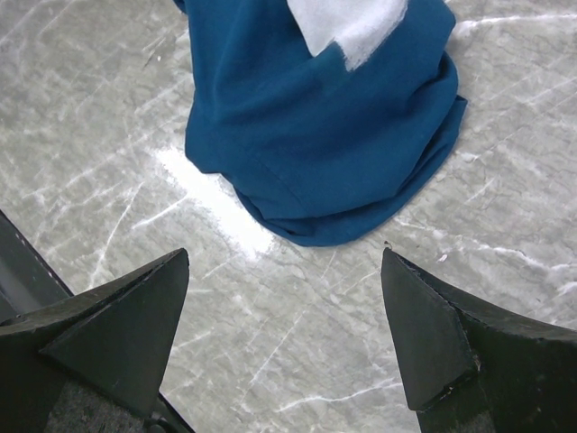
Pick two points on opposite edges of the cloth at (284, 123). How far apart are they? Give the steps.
True size ≈ 21.1 cm
Edge pixels: (188, 123), (459, 123)
Apparent size = 459 − 188 = 271 px
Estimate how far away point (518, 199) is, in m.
0.272
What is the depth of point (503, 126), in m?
0.275
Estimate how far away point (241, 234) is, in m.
0.330
